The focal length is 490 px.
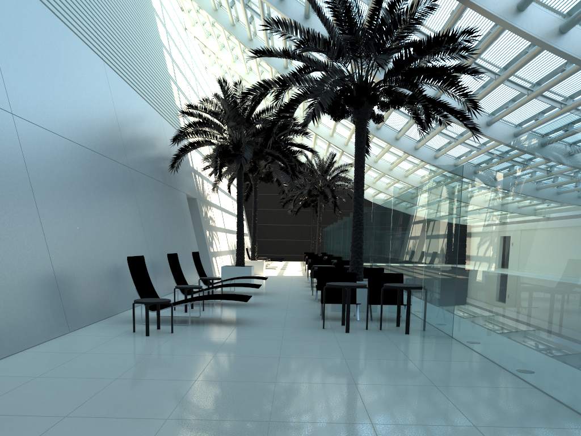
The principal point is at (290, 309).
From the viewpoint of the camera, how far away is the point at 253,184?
22097mm

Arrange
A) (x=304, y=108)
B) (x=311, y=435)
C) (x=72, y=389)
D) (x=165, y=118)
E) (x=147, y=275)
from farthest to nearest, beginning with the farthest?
1. (x=304, y=108)
2. (x=165, y=118)
3. (x=147, y=275)
4. (x=72, y=389)
5. (x=311, y=435)

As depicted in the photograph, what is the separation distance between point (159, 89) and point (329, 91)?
416 inches

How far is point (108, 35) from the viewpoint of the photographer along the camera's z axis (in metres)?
12.6

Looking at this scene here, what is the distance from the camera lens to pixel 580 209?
435 cm

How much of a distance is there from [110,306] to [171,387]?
5096 mm

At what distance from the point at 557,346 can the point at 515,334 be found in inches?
35.5

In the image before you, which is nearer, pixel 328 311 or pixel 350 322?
pixel 350 322

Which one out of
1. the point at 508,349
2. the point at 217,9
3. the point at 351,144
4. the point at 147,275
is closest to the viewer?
the point at 508,349

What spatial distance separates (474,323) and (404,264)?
380cm

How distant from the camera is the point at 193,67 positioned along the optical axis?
27.3m

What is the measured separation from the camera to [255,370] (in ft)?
18.2

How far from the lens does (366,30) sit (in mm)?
9074

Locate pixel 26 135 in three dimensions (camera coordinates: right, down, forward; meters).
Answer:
(-3.98, -2.64, 7.48)

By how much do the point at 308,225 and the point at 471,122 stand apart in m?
30.6

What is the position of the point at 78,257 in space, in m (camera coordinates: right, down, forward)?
(-3.60, -0.89, 8.40)

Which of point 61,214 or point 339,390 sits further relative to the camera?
point 61,214

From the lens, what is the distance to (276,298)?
12968mm

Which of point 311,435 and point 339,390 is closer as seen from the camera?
point 311,435

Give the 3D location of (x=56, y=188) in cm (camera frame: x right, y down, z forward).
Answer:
(-383, -198, 809)

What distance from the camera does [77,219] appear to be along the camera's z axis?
865 centimetres

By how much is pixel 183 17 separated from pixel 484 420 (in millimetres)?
29424

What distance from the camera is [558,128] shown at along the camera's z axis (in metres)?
4.75
